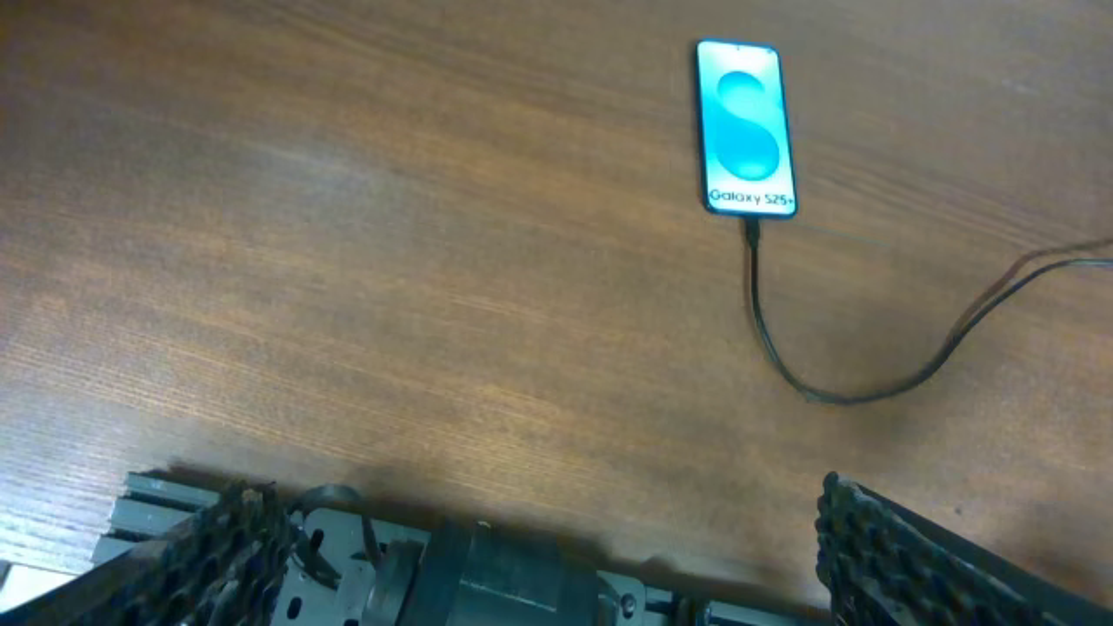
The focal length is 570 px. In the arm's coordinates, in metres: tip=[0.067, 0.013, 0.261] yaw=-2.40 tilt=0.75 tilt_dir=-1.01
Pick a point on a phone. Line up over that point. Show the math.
Phone: pixel (743, 112)
Going straight down, the gripper lands at: (483, 486)
Gap right in the picture ~ 0.196 m
Gap up in the picture ~ 0.294 m
Picture right, in the arm's axes = (cos(yaw), sin(yaw)) = (cos(-2.40), sin(-2.40)) = (-0.737, -0.675)
Picture up, in the arm's axes = (-sin(yaw), cos(yaw)) = (0.675, -0.737)
Move = gap right * picture right + gap up * picture up = 0.196 * (-0.737, -0.675) + 0.294 * (0.675, -0.737) = (0.054, -0.349) m
Target = tip + move = (0.067, 0.013) + (0.054, -0.349) = (0.121, -0.336) m
Length of the move = sqrt(0.054**2 + (-0.349)**2) = 0.353 m
Lined up already (within 0.02 m)? 0.353 >= 0.02, so no
